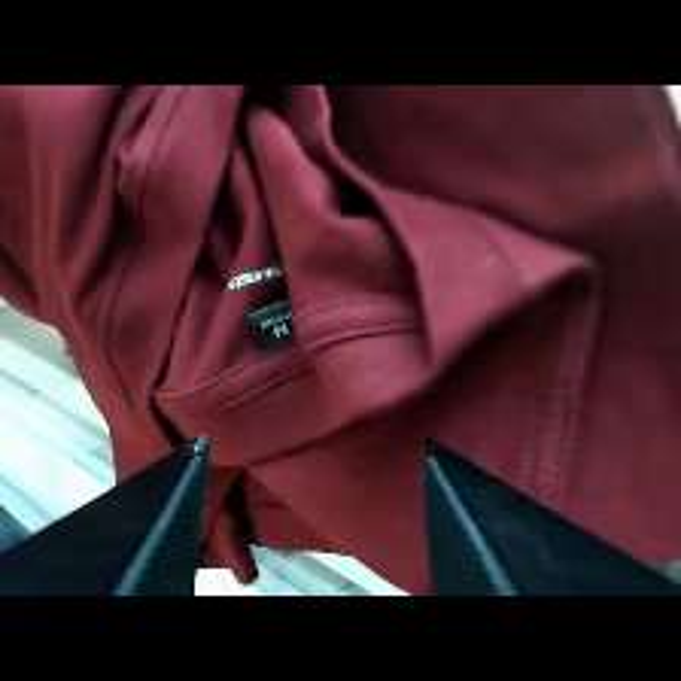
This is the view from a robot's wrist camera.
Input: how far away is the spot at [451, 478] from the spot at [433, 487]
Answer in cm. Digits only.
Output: 1.2
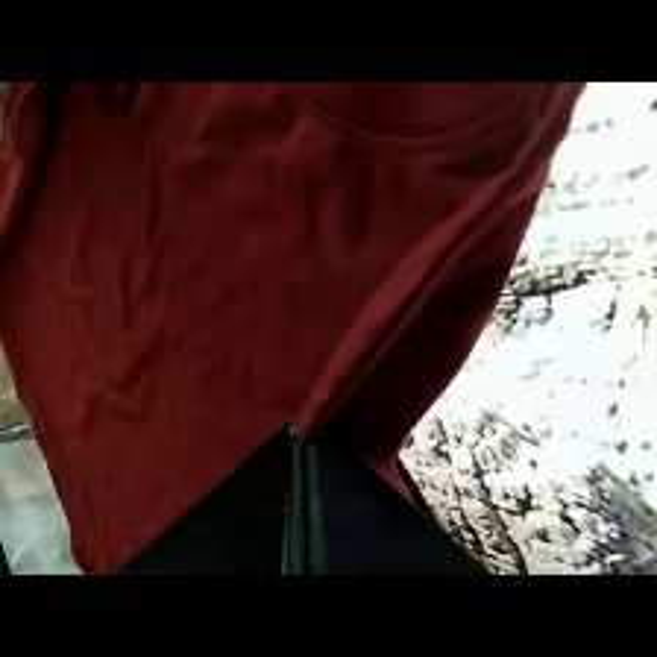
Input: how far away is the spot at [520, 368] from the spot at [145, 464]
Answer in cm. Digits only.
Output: 31.2
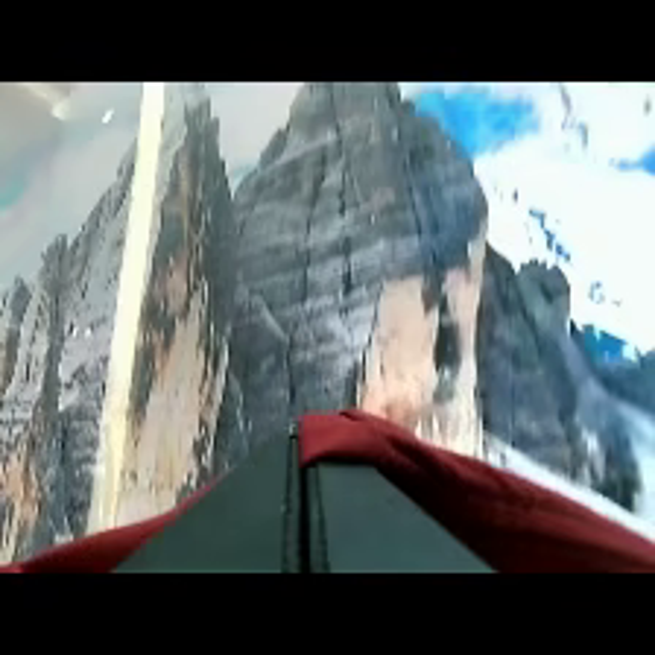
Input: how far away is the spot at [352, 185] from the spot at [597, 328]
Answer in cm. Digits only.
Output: 16.4
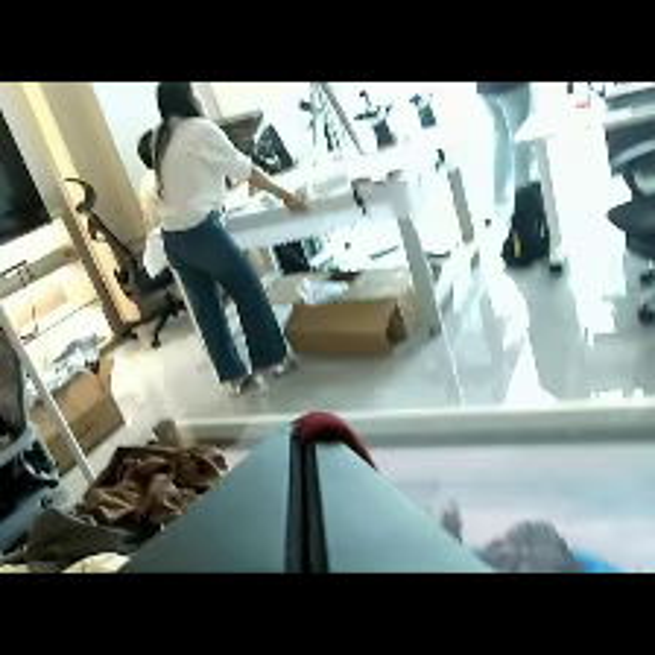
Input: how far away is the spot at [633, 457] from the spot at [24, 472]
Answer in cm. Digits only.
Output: 173.8
